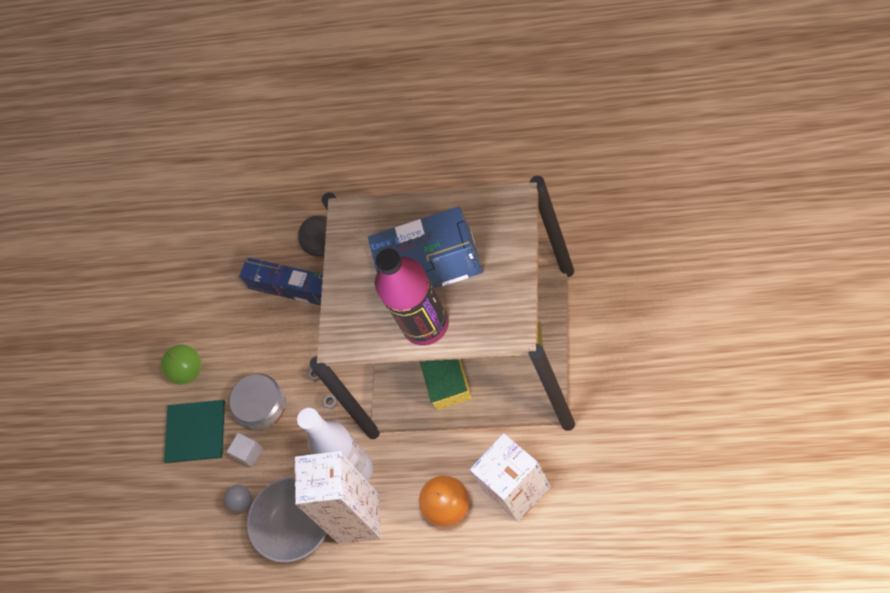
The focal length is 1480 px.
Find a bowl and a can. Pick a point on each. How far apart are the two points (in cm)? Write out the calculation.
Bowl: pixel (282, 523), depth ~ 222.0 cm
Can: pixel (257, 401), depth ~ 227.8 cm
Gap across the image ~ 18.4 cm
Depth gap = 227.8 - 222.0 = 5.8 cm
Total distance = sqrt(gap across the image**2 + depth gap**2) = sqrt(18.4**2 + 5.8**2) = 19.3 cm
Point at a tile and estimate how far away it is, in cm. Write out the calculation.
Pixel: (195, 431)
Opposite edges: (194, 402), (194, 460)
Size in the image = 460 - 402 = 58 px
Physical size ~ 9.3 cm
Depth = focal length * physical size / size in the image = 1480 * 9.3 / 58 = 237.3 cm
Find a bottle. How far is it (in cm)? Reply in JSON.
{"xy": [334, 440], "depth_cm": 208.2}
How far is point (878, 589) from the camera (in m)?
2.00
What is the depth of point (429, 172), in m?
2.42
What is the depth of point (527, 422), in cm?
219.1
